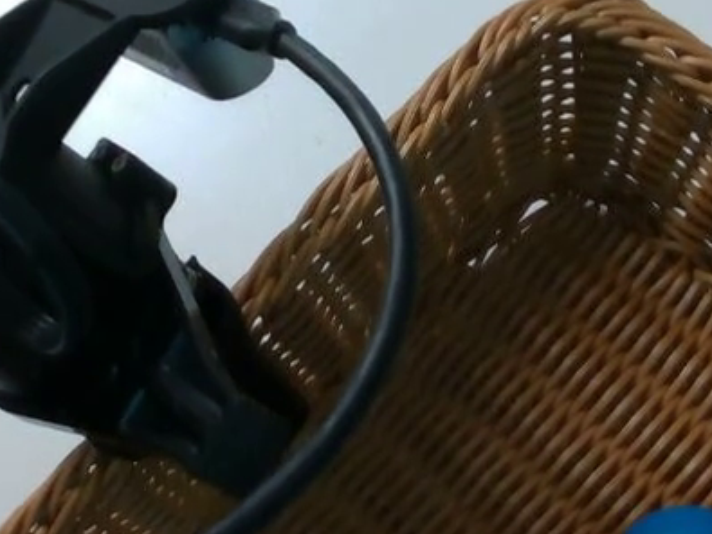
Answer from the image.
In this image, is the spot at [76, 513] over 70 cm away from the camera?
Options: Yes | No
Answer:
No
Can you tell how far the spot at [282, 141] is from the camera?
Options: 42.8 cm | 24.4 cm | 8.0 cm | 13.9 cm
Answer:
42.8 cm
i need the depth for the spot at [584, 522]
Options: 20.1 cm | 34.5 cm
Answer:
34.5 cm
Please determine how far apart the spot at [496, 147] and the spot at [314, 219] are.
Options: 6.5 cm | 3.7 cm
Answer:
6.5 cm
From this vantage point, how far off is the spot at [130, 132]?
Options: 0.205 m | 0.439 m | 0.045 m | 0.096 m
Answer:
0.439 m
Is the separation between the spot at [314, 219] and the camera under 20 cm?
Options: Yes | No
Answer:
No
